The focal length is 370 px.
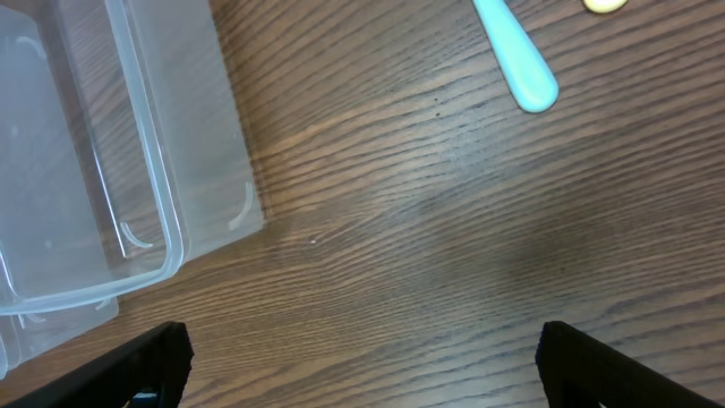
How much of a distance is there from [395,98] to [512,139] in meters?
0.08

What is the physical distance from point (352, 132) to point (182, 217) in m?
0.12

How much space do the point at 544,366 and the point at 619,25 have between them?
192mm

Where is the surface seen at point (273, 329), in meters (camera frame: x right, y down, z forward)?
(-0.067, 0.100, 0.289)

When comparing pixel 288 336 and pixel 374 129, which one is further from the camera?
pixel 288 336

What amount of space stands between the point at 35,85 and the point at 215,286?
27.5 centimetres

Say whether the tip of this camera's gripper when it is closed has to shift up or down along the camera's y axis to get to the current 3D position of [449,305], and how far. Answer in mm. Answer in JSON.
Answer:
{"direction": "down", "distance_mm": 32}

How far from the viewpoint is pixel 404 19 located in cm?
23.1

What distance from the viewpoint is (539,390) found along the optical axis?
8.83 inches

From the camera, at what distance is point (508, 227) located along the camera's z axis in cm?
22.2

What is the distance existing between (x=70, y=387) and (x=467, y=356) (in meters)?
0.22

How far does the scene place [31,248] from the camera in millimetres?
385

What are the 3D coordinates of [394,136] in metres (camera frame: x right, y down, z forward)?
(0.023, -0.043, 0.240)

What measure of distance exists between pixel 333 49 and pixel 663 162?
204mm

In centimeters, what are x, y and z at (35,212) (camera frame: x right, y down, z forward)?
(-33.5, 1.0, 37.7)

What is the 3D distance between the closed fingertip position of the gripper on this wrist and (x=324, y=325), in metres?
0.19

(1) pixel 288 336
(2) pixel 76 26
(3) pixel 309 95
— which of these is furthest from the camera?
(2) pixel 76 26

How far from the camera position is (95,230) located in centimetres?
34.9

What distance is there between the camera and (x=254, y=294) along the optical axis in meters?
0.29

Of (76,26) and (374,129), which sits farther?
(76,26)

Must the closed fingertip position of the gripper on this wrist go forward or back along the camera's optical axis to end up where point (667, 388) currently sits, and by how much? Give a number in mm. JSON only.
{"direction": "back", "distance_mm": 35}

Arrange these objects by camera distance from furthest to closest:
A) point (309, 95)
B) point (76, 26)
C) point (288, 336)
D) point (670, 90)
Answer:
point (76, 26)
point (288, 336)
point (309, 95)
point (670, 90)

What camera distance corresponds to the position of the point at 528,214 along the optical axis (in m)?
0.22

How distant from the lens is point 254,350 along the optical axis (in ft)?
0.98

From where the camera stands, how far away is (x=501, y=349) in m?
0.23

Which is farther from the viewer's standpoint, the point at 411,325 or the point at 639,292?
the point at 411,325

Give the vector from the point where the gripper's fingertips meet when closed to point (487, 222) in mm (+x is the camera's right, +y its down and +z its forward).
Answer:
(79, -23, 131)
